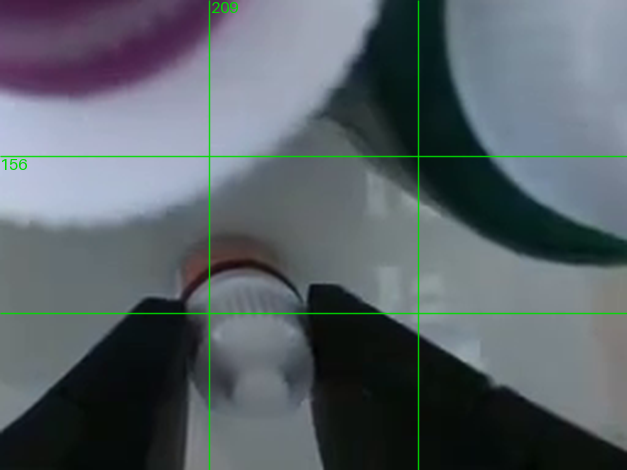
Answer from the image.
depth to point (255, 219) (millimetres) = 126
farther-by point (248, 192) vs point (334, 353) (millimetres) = 32
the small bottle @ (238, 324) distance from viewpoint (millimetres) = 95
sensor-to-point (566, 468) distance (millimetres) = 65
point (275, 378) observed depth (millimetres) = 93
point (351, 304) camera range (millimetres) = 101
